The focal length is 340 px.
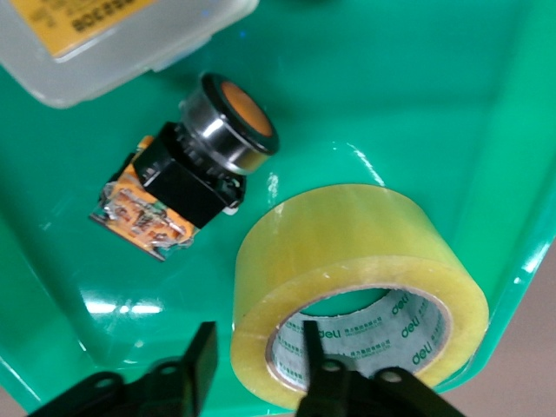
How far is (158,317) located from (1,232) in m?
0.086

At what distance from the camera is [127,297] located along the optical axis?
17.8 cm

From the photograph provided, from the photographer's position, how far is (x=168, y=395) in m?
0.097

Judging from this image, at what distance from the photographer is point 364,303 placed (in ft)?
0.645

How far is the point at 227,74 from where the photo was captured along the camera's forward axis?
0.118m

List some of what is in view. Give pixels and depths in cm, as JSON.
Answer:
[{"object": "orange push button", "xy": [229, 121], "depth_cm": 9.9}, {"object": "green tray", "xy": [391, 88], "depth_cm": 12.5}, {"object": "tape", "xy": [347, 234], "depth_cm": 12.5}]

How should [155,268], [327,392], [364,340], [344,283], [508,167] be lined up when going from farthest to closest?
[364,340]
[155,268]
[508,167]
[344,283]
[327,392]

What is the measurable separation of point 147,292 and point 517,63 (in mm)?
193

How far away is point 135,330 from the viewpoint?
0.195m

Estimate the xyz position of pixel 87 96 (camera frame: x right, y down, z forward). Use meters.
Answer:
(-0.045, -0.027, 0.077)

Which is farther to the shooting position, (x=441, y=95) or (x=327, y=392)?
(x=441, y=95)

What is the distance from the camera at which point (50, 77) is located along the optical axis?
2.85 inches

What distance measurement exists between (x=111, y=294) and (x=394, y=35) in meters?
0.177

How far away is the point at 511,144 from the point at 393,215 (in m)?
0.058

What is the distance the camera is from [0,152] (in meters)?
0.128

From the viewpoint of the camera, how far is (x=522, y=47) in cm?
12.0

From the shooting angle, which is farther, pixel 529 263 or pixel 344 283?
pixel 529 263

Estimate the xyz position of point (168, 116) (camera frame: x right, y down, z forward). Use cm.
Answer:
(-4.2, -3.6, 12.5)
